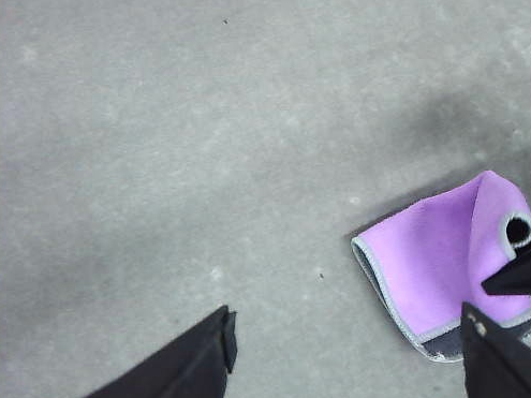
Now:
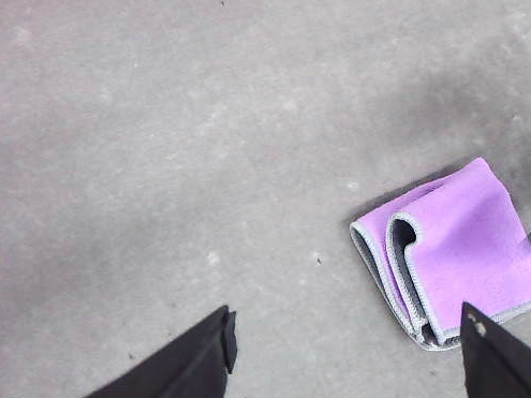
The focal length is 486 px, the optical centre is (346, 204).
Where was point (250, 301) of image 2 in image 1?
[253, 317]
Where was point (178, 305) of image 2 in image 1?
[182, 321]
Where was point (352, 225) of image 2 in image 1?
[353, 241]
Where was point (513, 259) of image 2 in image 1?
hidden
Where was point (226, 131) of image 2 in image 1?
[230, 147]
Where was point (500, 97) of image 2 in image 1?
[500, 111]
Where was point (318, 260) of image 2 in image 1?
[320, 275]
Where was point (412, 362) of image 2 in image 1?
[415, 377]
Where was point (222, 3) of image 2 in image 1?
[225, 22]
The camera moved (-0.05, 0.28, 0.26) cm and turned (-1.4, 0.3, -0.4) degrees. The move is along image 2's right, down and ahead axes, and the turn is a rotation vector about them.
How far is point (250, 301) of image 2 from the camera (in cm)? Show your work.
In image 1: (253, 317)
Lens distortion: small
Without the rotation = (253, 317) rotated by (1.4, -0.3, 0.4) degrees = (250, 304)
Shift in y = 304 − 301 = 3 px, too small to triangulate
Estimated depth ≈ 36.7 cm
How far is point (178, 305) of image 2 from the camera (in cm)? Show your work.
In image 1: (182, 321)
Lens distortion: small
Without the rotation = (182, 321) rotated by (1.4, -0.3, 0.4) degrees = (179, 308)
Shift in y = 308 − 305 = 3 px, too small to triangulate
Estimated depth ≈ 35.6 cm
